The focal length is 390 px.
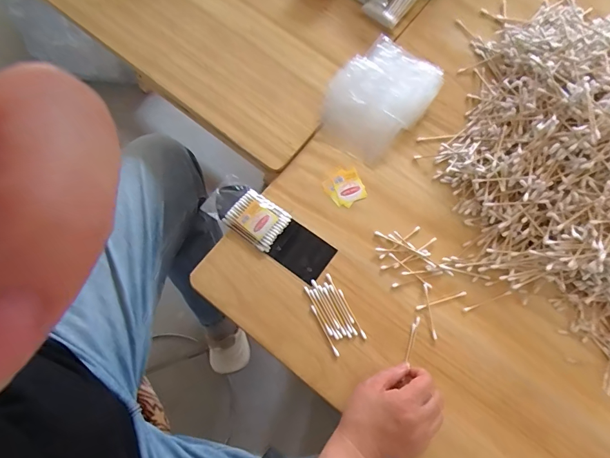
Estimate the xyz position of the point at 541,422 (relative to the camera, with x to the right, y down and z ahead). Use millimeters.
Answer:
(291, 239, 479)

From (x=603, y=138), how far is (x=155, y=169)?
58.0 cm

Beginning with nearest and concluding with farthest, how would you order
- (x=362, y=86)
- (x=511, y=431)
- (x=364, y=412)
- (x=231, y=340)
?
(x=364, y=412) → (x=511, y=431) → (x=362, y=86) → (x=231, y=340)

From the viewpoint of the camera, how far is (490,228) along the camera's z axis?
1.689ft

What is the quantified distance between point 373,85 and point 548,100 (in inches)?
8.96

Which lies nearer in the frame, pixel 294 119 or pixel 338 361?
pixel 338 361

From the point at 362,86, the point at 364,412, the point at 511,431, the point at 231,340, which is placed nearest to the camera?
the point at 364,412

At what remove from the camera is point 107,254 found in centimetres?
51.3

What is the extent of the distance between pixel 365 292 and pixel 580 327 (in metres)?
0.278

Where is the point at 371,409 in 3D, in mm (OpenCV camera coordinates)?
(74, 201, 433)

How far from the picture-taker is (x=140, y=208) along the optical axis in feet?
1.760

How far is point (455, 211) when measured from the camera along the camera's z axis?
53.4 centimetres

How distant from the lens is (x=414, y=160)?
1.826ft

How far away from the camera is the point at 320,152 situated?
0.560 metres

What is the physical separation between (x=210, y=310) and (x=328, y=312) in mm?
347

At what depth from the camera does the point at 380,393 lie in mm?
445

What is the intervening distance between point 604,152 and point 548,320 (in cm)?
21.7

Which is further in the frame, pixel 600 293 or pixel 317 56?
pixel 317 56

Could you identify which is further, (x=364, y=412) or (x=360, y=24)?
(x=360, y=24)

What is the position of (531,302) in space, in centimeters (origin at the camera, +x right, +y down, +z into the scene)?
(29.5, 9.5, 50.7)

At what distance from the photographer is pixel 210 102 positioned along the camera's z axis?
0.557 m

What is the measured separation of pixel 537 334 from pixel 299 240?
1.086 ft

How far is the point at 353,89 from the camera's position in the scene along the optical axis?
0.559 meters
